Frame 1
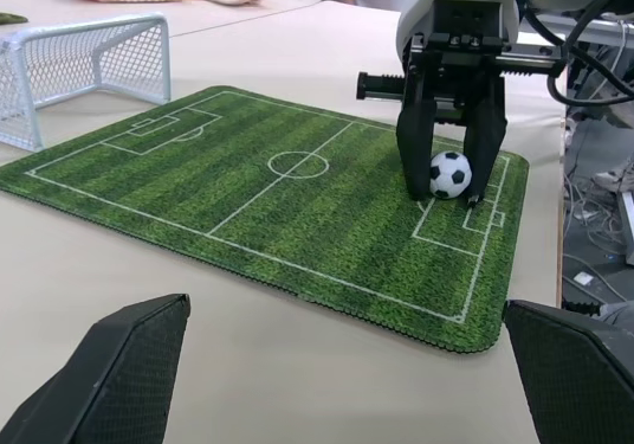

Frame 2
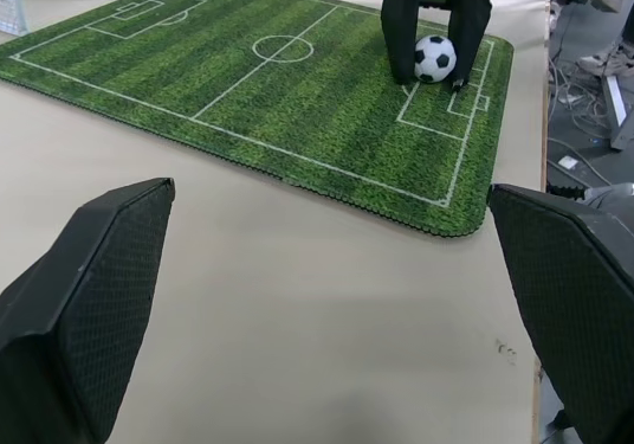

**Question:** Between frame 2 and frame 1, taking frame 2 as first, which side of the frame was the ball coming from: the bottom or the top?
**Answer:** the top

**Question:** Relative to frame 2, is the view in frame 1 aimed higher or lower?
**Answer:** higher

